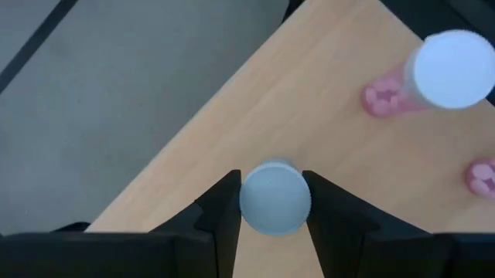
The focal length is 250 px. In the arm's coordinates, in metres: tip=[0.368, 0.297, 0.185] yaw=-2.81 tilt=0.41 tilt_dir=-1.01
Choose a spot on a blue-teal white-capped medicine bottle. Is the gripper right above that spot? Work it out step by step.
Blue-teal white-capped medicine bottle: pixel (274, 198)
Going straight down, the gripper lands at: (272, 185)
Offset right in the picture ≈ 0.001 m
Offset up in the picture ≈ 0.000 m
Picture right, in the arm's axes = (cos(yaw), sin(yaw)) = (cos(-2.81), sin(-2.81)) = (-0.946, -0.326)
Picture up, in the arm's axes = (-sin(yaw), cos(yaw)) = (0.326, -0.946)
Move = offset right × picture right + offset up × picture up = 0.001 × (-0.946, -0.326) + 0.000 × (0.326, -0.946) = (-0.001, 0.000) m
New position = tip + move = (0.368, 0.297) + (-0.001, 0.000) = (0.367, 0.297) m
Length of the move = √((-0.001)² + 0.000²) = 0.001 m
Lined up (within 0.02 m)? 0.001 < 0.02, so yes
